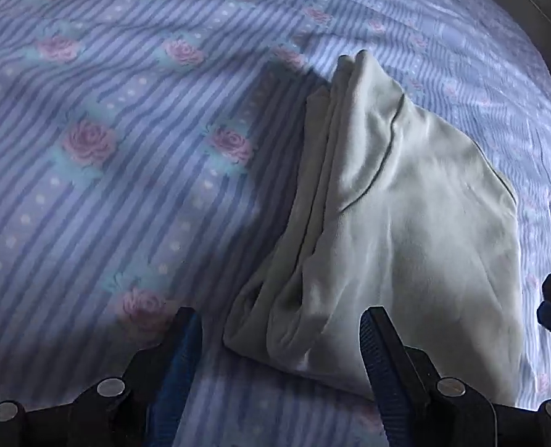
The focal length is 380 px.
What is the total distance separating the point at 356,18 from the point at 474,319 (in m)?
0.270

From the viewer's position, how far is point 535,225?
294 millimetres

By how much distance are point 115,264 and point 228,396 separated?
59 millimetres

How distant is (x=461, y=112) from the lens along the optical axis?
0.320 meters

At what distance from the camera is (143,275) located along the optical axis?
124 mm

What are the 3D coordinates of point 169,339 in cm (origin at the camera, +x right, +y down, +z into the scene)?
(-2.9, 3.1, 9.6)

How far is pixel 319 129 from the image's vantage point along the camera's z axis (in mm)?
193

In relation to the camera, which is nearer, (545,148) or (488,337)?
(488,337)

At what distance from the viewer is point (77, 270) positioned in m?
0.113

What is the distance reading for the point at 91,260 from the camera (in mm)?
117

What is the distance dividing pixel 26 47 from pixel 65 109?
0.167 feet

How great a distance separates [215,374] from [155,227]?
57 millimetres

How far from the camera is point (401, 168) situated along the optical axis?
0.621 feet

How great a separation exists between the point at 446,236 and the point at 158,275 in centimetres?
13.8

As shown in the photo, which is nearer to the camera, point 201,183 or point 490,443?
point 490,443

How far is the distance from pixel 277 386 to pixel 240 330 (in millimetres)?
25

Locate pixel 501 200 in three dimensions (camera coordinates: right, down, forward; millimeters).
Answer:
(164, -17, 240)

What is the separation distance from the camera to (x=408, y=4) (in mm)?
455

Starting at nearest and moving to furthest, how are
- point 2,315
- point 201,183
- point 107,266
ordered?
point 2,315
point 107,266
point 201,183

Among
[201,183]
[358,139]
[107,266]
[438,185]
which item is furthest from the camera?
[438,185]

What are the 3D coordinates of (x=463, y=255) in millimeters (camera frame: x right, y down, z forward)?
(97, 17, 179)

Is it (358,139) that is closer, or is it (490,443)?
(490,443)

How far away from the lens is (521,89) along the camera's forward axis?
1.965 ft
